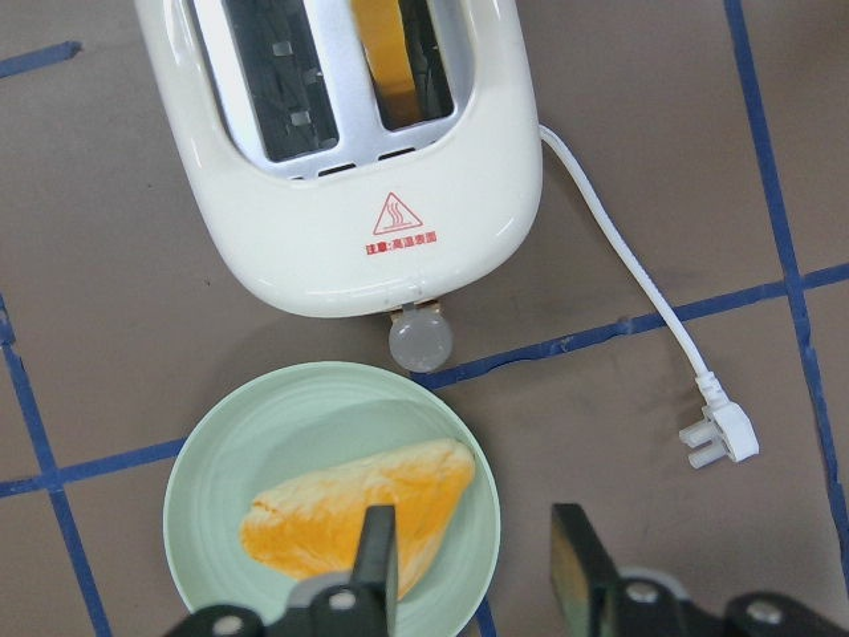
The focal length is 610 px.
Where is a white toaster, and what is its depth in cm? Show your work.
Location: (384, 224)
Opposite edges: (182, 158), (540, 158)
Span in pixels = 540 - 182 = 358 px
True span: about 12.7 cm
Distance = focal length * true span / span in pixels = 610 * 12.7 / 358 = 21.6 cm
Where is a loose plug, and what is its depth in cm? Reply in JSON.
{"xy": [717, 438], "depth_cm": 37.3}
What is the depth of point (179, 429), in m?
0.38
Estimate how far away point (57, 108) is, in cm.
36.2
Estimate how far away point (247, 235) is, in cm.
21.6
